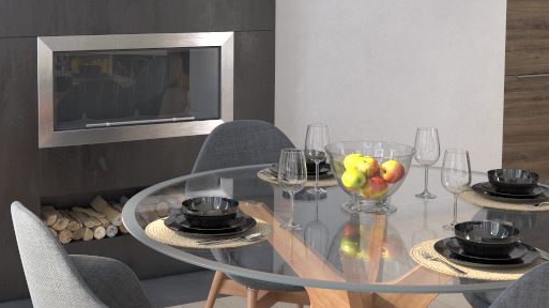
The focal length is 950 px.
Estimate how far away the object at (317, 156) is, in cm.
312.1
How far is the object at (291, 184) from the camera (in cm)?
267.1
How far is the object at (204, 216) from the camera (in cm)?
264.3
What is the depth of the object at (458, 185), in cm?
266.7
